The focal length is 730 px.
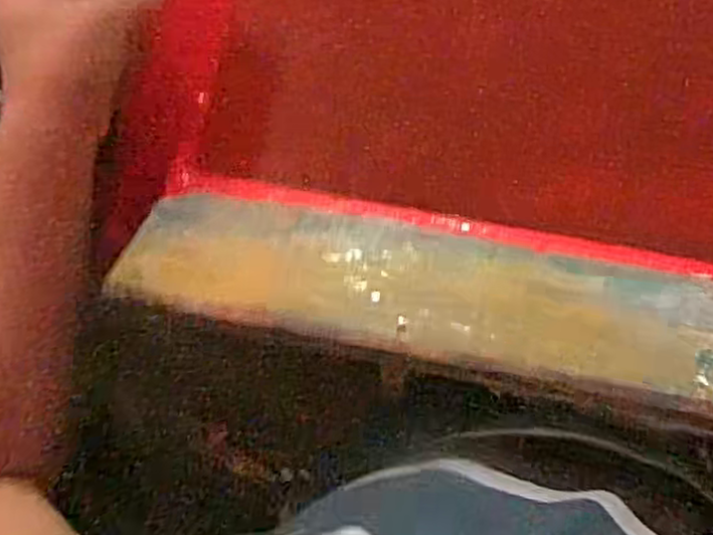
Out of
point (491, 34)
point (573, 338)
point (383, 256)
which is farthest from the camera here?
point (491, 34)

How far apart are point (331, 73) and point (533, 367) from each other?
280 mm

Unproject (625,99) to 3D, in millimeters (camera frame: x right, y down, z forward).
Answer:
(201, -126, 522)

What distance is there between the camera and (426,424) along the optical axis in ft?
1.435

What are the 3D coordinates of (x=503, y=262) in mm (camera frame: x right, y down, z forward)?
(93, -3, 453)

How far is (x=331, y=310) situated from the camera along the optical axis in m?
0.452

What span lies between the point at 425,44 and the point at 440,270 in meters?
0.202

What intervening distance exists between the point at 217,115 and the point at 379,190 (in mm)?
132

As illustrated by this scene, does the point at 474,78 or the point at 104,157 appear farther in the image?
the point at 474,78

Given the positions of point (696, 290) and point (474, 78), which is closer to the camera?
point (696, 290)

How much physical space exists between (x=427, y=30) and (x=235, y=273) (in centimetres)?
24.3

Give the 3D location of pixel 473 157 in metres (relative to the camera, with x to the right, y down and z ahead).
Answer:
(0.092, -0.087, 0.566)

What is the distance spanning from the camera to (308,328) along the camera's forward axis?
0.449m

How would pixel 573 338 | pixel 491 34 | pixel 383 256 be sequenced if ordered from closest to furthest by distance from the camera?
1. pixel 573 338
2. pixel 383 256
3. pixel 491 34

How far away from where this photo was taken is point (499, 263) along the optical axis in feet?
1.485

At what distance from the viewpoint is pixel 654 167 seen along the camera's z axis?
51.2 centimetres

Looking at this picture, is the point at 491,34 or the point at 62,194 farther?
the point at 491,34

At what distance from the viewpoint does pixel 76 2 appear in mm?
485

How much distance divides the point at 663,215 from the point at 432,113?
0.632ft

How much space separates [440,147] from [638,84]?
0.156 metres

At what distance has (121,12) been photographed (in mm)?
497

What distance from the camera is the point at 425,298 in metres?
0.445

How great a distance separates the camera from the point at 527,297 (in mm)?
438
